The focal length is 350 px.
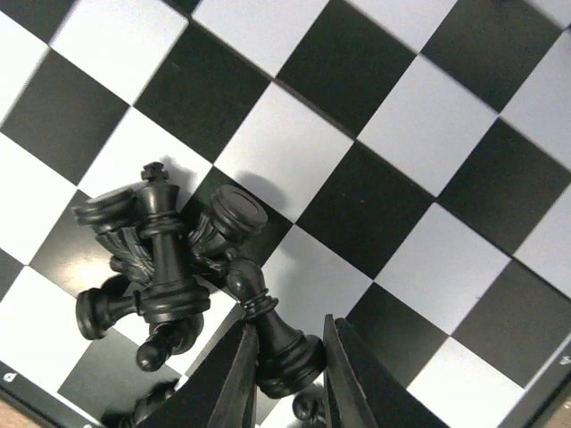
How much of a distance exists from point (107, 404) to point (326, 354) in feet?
0.267

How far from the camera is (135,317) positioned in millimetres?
115

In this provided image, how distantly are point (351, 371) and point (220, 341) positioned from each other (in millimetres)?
29

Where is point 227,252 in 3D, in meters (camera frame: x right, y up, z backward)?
(-0.017, -0.012, -0.104)

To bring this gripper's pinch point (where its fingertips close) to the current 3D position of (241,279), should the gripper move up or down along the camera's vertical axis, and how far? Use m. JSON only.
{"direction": "up", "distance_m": 0.018}

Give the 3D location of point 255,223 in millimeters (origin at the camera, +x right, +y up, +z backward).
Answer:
(-8, -3, -99)

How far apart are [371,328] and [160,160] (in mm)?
87

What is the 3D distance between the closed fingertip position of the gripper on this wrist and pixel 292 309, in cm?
1.9

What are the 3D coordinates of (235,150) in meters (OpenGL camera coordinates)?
(-0.015, 0.020, -0.109)

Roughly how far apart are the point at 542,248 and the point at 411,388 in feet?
0.205

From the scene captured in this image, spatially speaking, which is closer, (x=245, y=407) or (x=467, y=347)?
(x=245, y=407)

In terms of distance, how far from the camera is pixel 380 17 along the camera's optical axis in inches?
4.14

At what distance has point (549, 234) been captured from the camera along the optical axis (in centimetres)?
11.0

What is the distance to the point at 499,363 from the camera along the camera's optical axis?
11.4 centimetres

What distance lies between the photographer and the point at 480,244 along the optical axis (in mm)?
111

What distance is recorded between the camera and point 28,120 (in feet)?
0.360

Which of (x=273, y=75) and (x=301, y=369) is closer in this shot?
(x=301, y=369)

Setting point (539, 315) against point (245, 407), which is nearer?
point (245, 407)

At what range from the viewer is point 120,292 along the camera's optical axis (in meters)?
0.114

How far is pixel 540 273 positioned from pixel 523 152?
0.039 m

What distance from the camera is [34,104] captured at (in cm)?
10.9

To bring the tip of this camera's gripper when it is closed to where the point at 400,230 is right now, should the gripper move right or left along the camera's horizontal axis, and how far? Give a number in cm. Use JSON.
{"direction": "right", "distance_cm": 3.5}

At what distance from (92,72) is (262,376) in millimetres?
104

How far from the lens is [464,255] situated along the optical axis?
0.111 meters

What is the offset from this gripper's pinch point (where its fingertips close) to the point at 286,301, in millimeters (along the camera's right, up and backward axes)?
(-1, 6, -18)
